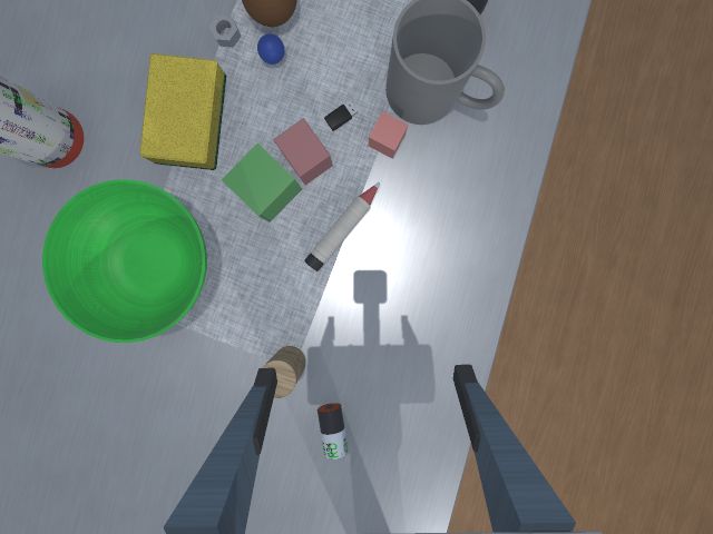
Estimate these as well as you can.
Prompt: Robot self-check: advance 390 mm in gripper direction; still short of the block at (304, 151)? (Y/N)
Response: N.

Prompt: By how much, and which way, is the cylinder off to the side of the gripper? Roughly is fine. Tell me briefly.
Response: Best guess: 68 mm left.

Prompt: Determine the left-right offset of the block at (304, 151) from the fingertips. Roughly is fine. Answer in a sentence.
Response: That's 55 mm left.

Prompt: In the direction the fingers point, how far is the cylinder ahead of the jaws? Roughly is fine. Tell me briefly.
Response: Roughly 168 mm.

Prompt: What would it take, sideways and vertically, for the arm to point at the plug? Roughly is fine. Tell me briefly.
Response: Just 20 mm left and 35 mm up.

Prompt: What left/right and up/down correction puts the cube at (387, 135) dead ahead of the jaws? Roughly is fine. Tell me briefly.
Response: 27 mm right and 20 mm up, then it's aligned.

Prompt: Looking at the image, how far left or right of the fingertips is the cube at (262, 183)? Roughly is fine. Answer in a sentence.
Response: That's 95 mm left.

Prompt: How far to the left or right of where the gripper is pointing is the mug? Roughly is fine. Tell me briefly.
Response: Maybe 83 mm right.

